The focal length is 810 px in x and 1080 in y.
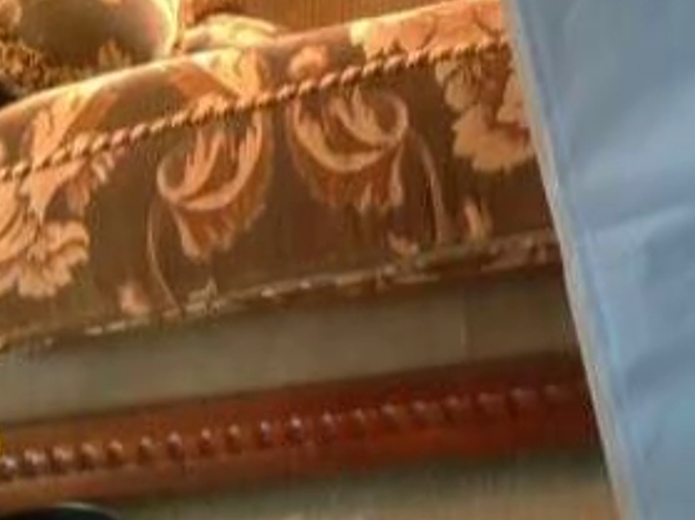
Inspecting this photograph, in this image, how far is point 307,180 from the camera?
898mm

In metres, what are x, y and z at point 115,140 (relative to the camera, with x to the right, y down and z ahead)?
(-0.255, -0.098, 0.944)

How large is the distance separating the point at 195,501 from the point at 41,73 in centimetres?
48.9

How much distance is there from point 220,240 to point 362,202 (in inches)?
6.43

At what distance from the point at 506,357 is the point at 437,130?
0.776ft

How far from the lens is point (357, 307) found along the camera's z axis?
0.977 meters

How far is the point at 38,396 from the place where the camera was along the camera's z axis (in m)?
1.075

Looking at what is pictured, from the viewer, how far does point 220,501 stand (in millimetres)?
1195

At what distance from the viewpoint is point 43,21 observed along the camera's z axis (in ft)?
3.644

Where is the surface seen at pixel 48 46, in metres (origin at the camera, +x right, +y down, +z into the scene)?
(-0.382, -0.205, 1.107)

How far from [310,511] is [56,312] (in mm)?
380

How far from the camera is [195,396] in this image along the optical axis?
105.1cm

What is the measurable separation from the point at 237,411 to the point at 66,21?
0.451m

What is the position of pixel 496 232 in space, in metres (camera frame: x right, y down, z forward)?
(0.161, -0.021, 0.858)

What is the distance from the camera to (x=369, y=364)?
3.283 ft

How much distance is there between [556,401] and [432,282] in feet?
0.609

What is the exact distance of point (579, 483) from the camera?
3.321 feet

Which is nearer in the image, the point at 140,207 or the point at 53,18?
the point at 140,207

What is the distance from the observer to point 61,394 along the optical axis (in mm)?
1068
